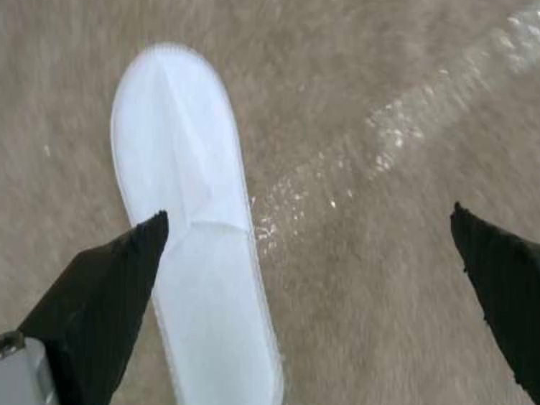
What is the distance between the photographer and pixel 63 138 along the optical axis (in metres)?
0.29

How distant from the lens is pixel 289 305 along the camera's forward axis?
304 mm

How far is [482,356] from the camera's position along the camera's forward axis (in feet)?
1.00

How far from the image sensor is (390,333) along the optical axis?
311 mm

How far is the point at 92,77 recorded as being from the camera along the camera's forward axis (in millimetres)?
296

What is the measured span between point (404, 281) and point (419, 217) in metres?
0.05

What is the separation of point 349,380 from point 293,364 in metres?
0.05

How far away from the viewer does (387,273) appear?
0.32 metres

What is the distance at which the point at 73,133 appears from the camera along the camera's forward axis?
29.4cm

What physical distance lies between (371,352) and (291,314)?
79mm

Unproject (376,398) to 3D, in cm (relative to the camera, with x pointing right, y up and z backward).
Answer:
(9.5, -13.1, -30.0)

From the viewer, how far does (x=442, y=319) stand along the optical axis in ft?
1.02

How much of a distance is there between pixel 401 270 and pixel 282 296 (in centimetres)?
11.3

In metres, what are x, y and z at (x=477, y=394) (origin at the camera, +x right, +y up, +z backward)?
(0.185, -0.128, -0.296)

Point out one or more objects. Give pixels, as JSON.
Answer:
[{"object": "white slipper", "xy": [194, 231]}]
